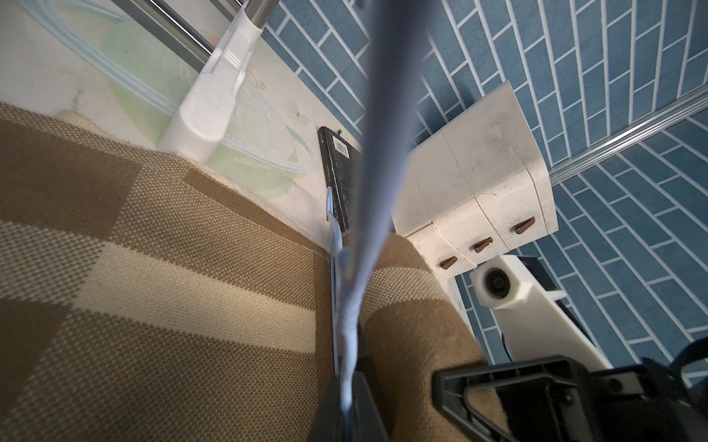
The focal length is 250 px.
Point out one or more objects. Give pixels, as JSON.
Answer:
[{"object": "blue hanger", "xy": [387, 114]}]

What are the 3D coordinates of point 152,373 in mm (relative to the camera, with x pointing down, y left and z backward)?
(57, 87, -111)

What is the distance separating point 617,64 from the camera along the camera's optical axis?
50.9 cm

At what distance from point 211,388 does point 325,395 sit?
0.080m

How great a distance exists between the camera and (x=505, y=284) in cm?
16.4

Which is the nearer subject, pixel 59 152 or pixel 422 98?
pixel 59 152

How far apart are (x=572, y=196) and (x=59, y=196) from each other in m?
0.924

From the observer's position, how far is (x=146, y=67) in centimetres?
21.0

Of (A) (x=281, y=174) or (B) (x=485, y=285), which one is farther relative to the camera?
(A) (x=281, y=174)

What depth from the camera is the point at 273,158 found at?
0.290 meters

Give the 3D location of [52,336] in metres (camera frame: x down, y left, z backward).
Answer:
(0.035, 0.113, -0.095)

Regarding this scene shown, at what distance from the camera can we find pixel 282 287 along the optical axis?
0.609 ft

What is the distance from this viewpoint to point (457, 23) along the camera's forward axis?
0.448 metres

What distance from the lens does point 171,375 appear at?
4.55 inches

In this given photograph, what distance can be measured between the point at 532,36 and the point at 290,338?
64.4 cm

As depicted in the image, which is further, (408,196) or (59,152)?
(408,196)

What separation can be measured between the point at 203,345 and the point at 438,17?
0.572 m

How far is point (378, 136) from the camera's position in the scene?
1.90 inches
